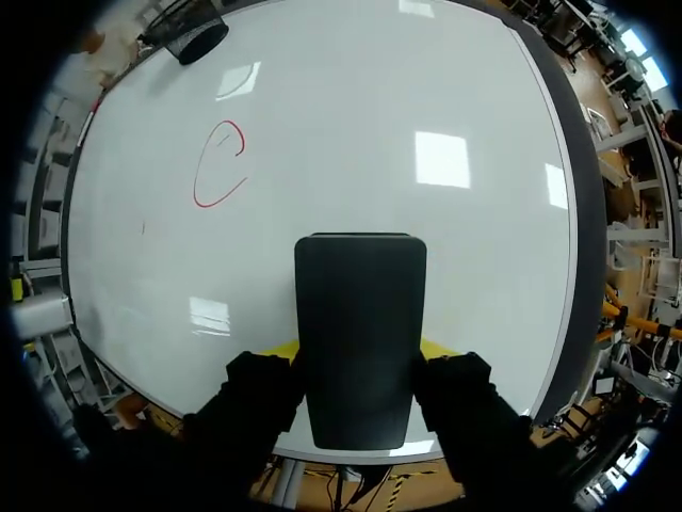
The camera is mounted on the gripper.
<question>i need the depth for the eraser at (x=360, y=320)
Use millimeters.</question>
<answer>80</answer>
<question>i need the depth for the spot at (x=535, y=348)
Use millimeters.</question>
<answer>152</answer>
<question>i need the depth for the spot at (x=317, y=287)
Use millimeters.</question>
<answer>79</answer>
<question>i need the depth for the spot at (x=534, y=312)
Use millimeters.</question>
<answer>151</answer>
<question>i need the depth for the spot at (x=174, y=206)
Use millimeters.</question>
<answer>155</answer>
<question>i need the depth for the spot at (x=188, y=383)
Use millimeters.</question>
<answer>165</answer>
